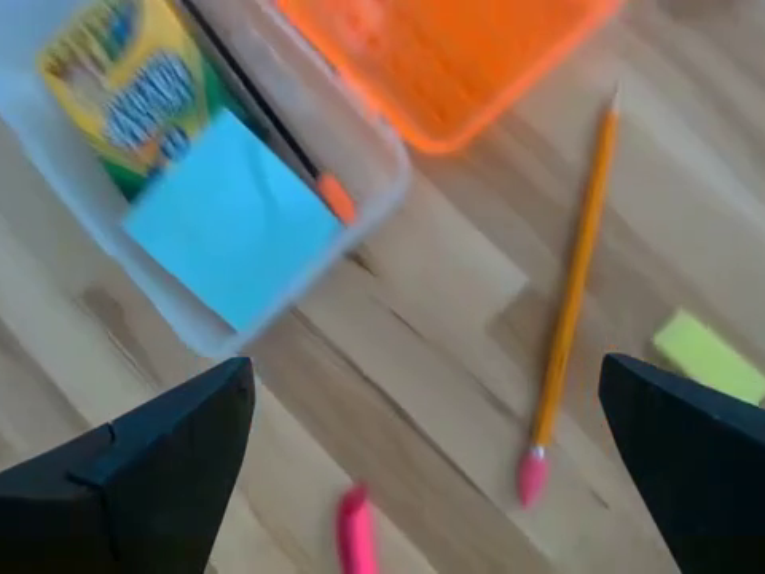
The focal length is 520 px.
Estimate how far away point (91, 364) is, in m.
0.267
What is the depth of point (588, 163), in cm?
24.2
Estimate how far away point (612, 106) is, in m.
0.241
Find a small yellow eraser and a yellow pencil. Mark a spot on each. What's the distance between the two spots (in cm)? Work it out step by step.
Small yellow eraser: at (710, 357), depth ~ 23.7 cm
Yellow pencil: at (572, 287), depth ~ 24.2 cm
Difference across the image ~ 7.0 cm
Depth difference = 24.2 - 23.7 = 0.5 cm
Straight-line distance = sqrt(difference across the image**2 + depth difference**2) = sqrt(7.0**2 + 0.5**2) = 7.0 cm
